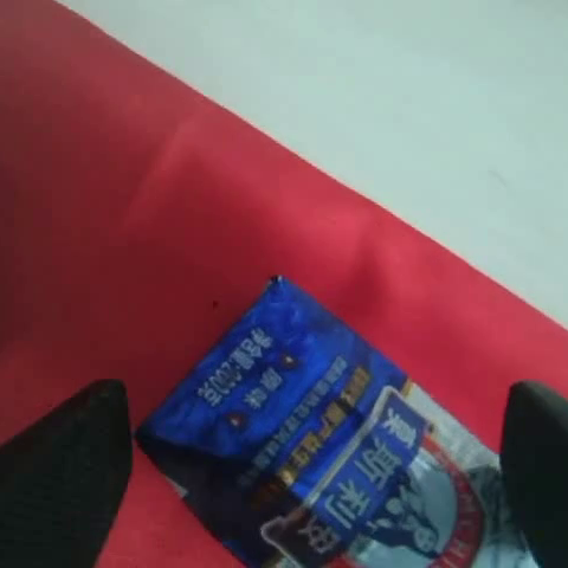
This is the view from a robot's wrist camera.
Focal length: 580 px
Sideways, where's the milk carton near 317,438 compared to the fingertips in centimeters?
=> Left: 0.1 cm
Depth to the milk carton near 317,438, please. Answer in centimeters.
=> 11.6 cm
